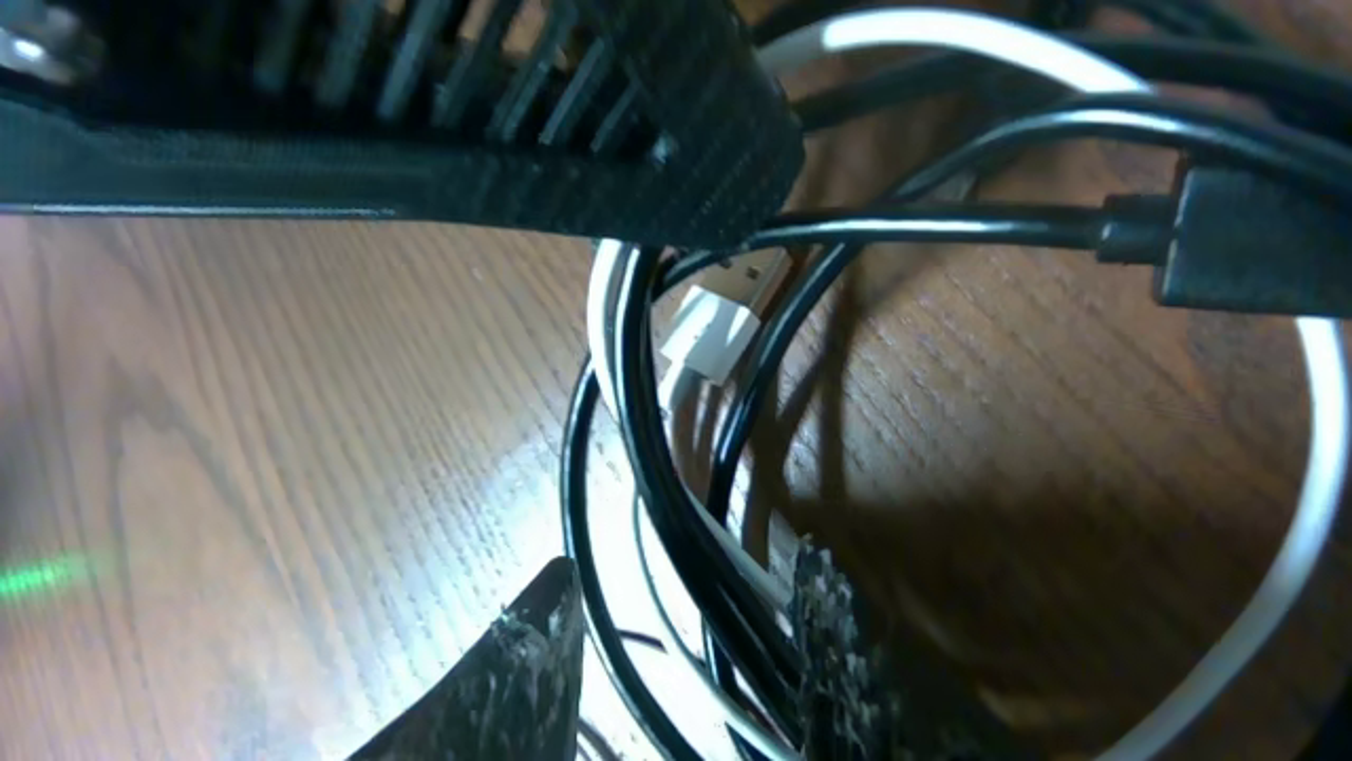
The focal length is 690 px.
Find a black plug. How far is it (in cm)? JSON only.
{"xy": [1247, 233], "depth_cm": 6.8}
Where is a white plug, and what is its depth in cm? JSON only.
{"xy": [708, 328], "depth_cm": 12.0}
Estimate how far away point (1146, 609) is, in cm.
9.6
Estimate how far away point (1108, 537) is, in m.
0.098
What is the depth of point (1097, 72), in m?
0.076
